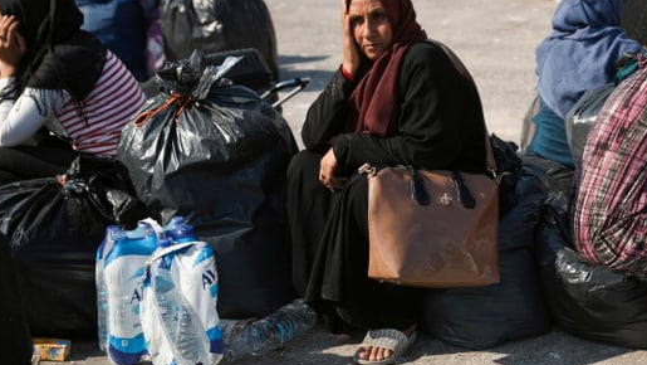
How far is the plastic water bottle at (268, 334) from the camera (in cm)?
388.5
